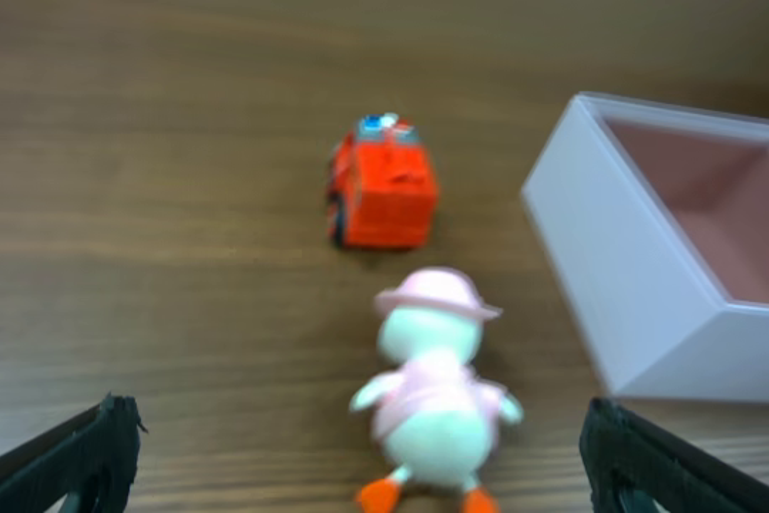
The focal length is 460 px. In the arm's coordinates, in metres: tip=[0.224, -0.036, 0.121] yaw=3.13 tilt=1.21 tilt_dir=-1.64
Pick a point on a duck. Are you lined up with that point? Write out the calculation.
Duck: at (436, 392)
Going straight down, the gripper lands: below the picture
Error right in the picture ≈ 0.048 m
Error up in the picture ≈ 0.055 m
Picture right, in the arm's axes = (cos(yaw), sin(yaw)) = (cos(3.13), sin(3.13)) = (-1.000, 0.012)
Picture up, in the arm's axes = (-sin(yaw), cos(yaw)) = (-0.012, -1.000)
Move = error right * picture right + error up * picture up = 0.048 * (-1.000, 0.012) + 0.055 * (-0.012, -1.000) = (-0.049, -0.054) m
New position = tip + move = (0.224, -0.036) + (-0.049, -0.054) = (0.175, -0.090) m
Distance to move = sqrt((-0.049)^2 + (-0.054)^2) = 0.073 m
Lined up (within 0.02 m)? 0.073 >= 0.02, so no
